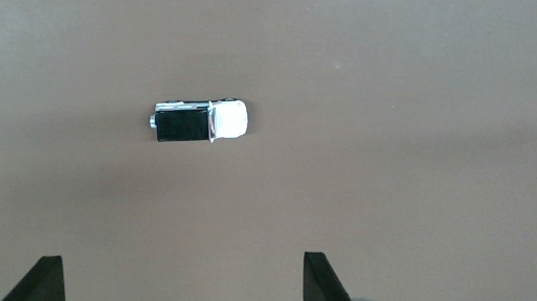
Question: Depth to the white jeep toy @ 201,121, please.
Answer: About 548 mm

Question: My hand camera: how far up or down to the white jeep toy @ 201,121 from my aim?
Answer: 13 mm up

